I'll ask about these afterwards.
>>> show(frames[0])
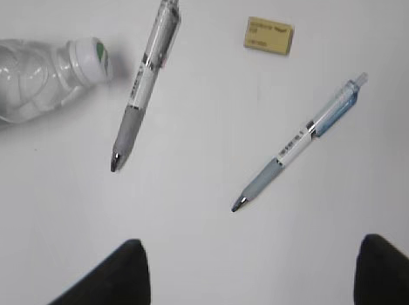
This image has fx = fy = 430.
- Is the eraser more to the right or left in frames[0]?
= right
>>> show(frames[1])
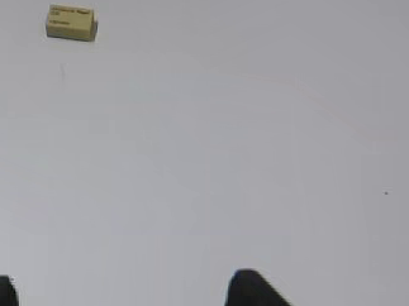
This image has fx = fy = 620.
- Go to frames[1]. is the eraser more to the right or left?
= left
